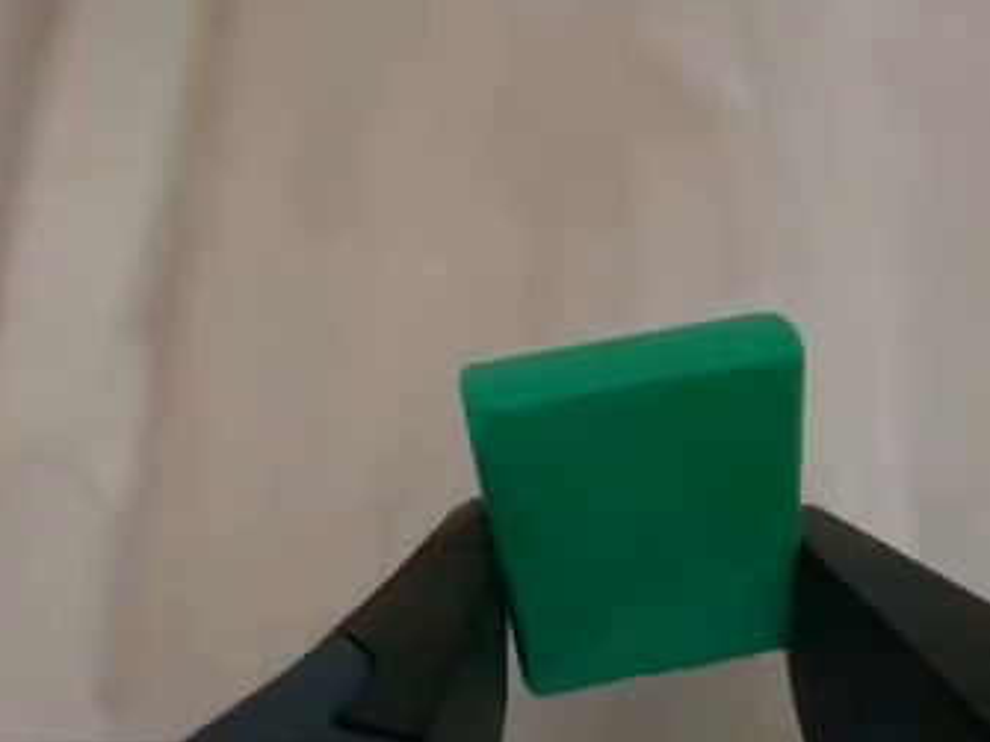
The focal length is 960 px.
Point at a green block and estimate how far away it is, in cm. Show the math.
Pixel: (636, 430)
Endpoints: (492, 533), (800, 473)
Apparent size = √((800 − 492)² + (533 − 473)²) = 314 px
Physical size ≈ 2.9 cm
Distance = focal length × physical size ÷ apparent size = 960 × 2.9 ÷ 314 = 8.9 cm
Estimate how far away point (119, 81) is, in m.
0.22
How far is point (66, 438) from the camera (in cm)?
19.5
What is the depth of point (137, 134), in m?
0.21
